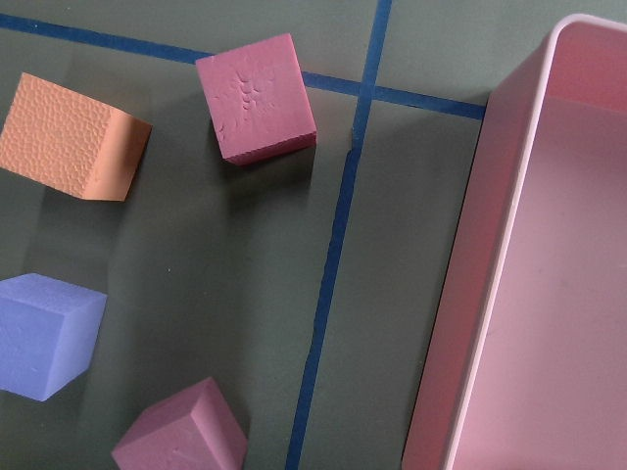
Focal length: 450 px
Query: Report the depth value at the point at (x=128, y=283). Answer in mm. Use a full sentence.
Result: In this image, the depth of the point at (x=128, y=283) is roughly 341 mm.
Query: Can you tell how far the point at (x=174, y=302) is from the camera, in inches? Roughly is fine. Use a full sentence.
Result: From where the picture was taken, the point at (x=174, y=302) is about 13 in away.
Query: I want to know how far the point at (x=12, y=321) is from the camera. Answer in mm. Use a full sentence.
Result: From where the picture was taken, the point at (x=12, y=321) is about 285 mm away.
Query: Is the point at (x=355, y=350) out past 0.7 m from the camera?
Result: No.
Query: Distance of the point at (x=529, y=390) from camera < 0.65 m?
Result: Yes.
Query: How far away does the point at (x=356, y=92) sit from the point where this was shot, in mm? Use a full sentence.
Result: The estimated depth of the point at (x=356, y=92) from the camera is 329 mm.
